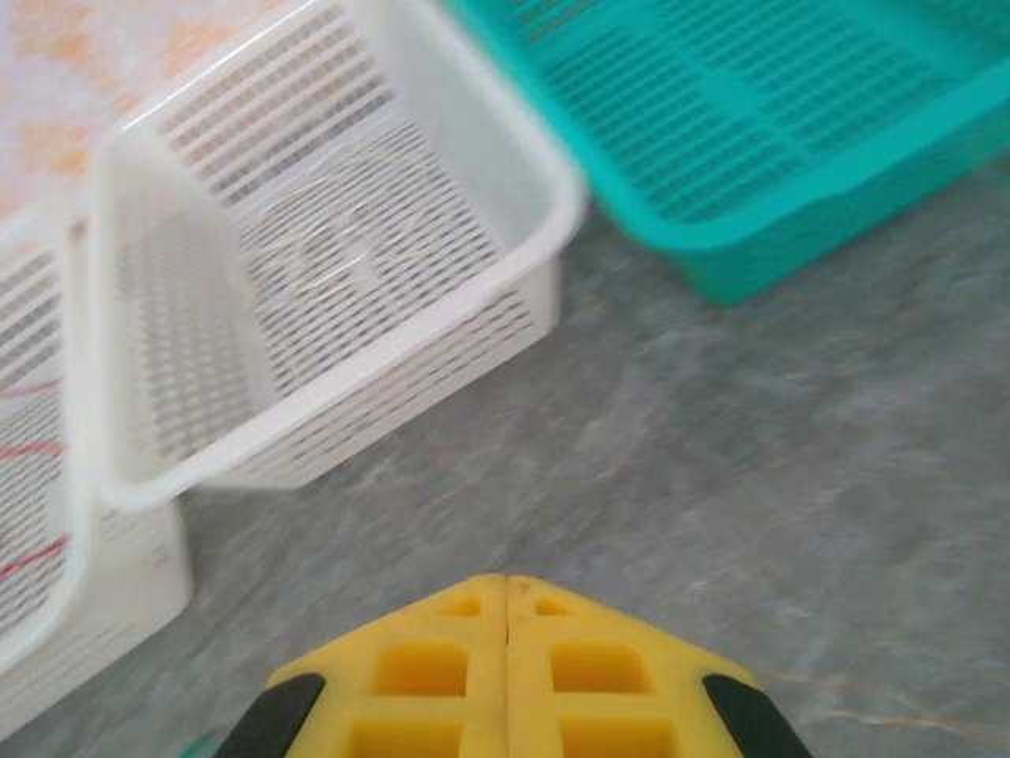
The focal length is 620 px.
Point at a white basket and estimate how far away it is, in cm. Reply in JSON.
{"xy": [335, 221], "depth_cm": 46.9}
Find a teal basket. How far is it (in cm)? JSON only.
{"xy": [745, 133], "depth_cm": 37.4}
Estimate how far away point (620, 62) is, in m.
0.44
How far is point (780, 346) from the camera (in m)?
0.31
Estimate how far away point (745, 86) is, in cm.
39.1
